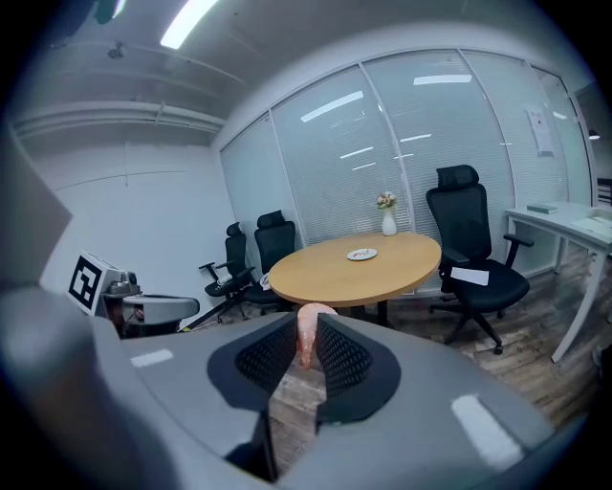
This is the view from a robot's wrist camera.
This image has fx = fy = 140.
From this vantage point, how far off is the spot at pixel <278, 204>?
157.7 centimeters
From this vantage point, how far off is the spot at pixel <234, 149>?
168.8 centimeters
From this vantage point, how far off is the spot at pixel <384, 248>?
71.8 centimeters
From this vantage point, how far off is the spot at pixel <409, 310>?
108.5 centimeters
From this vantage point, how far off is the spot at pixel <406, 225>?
105.0 centimeters
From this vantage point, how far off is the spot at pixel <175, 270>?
142.7 centimeters
